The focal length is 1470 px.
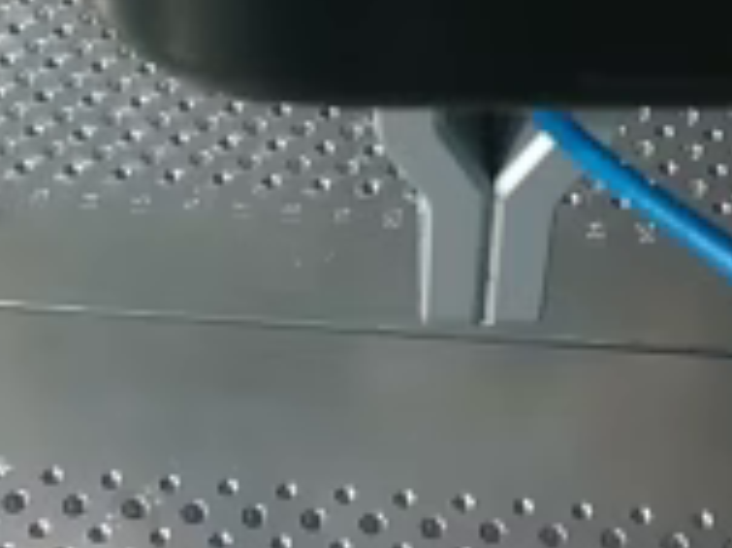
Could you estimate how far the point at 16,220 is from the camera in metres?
0.572

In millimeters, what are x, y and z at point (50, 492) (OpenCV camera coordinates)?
(-106, 73, 499)

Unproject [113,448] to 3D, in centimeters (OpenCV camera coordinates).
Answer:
(-8.7, 6.0, 51.0)

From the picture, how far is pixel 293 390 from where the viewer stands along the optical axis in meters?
0.525

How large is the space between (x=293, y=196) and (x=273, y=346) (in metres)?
0.073

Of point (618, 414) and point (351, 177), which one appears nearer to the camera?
point (618, 414)

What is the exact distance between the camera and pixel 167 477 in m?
0.503

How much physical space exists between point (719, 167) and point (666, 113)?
0.114 ft

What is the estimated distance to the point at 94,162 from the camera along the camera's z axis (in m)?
0.593

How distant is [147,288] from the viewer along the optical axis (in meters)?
0.553

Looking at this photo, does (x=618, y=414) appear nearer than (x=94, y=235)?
Yes

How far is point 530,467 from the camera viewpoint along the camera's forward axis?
0.508 meters

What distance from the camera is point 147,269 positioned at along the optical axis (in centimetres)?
55.9

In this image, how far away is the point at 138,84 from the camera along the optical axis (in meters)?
0.622

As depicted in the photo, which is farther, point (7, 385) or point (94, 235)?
point (94, 235)

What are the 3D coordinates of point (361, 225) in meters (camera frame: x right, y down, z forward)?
(-0.002, -0.019, 0.574)

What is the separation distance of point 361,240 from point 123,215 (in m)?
0.093

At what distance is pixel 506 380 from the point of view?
530 millimetres

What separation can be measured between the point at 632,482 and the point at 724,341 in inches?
2.83

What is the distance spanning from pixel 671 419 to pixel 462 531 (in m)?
0.088
